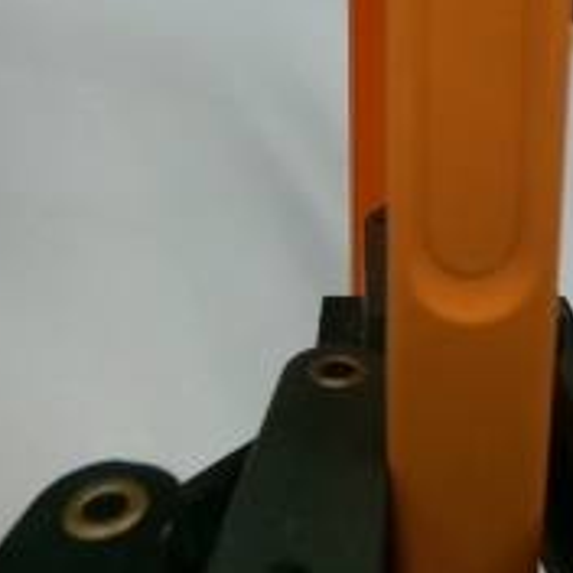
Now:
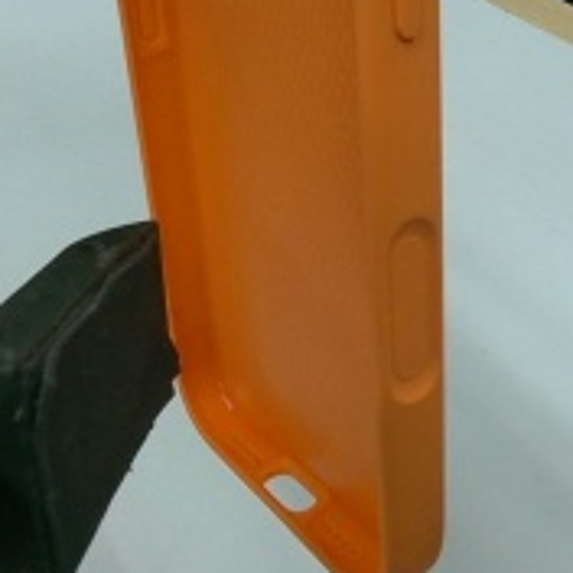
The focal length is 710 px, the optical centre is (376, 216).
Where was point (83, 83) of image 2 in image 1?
[221, 69]
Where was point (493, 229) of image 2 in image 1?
out of view
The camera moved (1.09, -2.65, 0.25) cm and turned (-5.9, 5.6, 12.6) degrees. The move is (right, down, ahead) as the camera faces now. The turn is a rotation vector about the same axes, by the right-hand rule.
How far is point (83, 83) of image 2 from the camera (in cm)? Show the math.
Same point in image 1: (221, 69)
Lens distortion: small
With the camera's turn undone = (221, 69) rotated by (5.9, -5.6, -12.6) degrees = (103, 34)
Shift in y = 34 - 83 = -49 px
Pixels from centre = 34 - 216 = -182 px
Depth = (focal length * move down - pixels from centre * move ahead) / shift = (710 * (-2.65) - (-182) * 0.25) / (-49) = (-1881.5 - (-45.5)) / (-49) = -1836 / (-49) = 37.5 cm
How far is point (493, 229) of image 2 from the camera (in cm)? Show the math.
Same point in image 1: out of view, so can't triangulate
Depth ~ 31.6 cm
